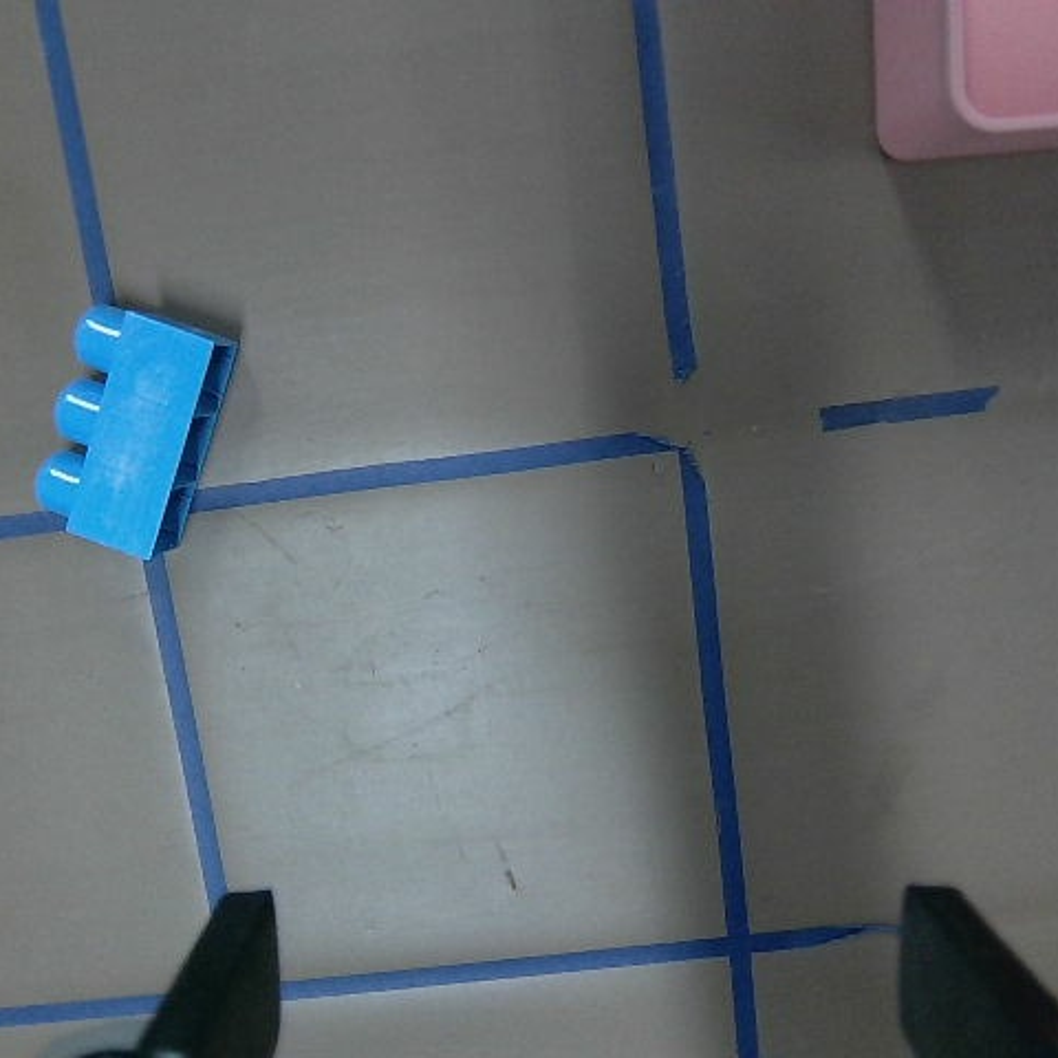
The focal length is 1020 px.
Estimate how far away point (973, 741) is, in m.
0.455
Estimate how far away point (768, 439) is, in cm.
43.5
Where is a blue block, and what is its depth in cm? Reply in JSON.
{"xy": [139, 419], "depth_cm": 40.9}
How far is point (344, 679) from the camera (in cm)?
46.0
